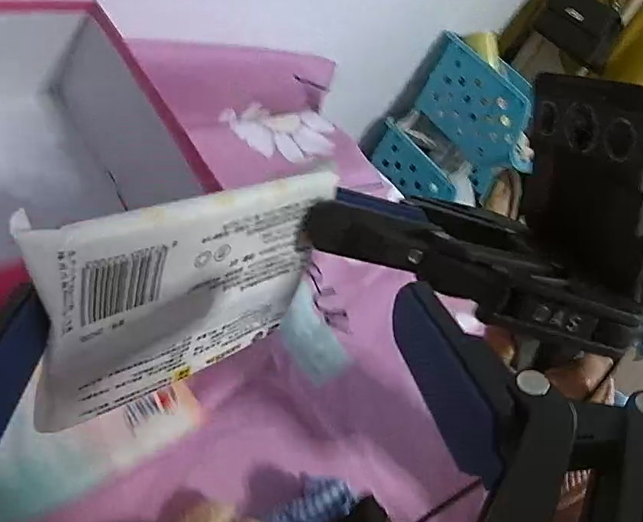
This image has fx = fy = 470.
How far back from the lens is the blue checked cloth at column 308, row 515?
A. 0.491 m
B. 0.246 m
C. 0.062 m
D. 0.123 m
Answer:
B
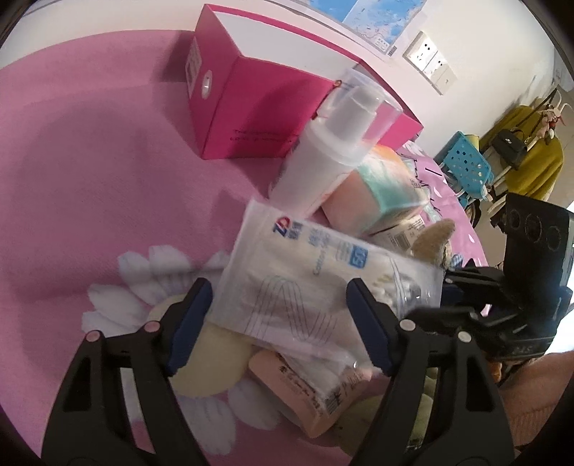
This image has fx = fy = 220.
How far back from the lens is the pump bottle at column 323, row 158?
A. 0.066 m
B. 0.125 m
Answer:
B
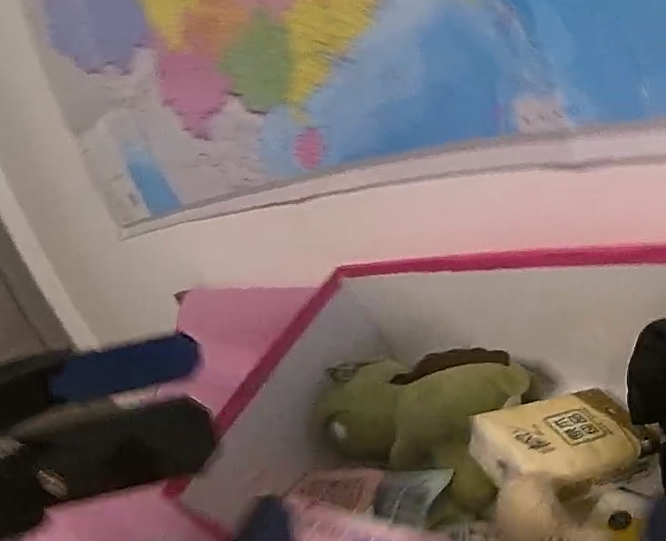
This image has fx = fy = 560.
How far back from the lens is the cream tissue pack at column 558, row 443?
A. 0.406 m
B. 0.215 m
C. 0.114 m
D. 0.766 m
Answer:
B
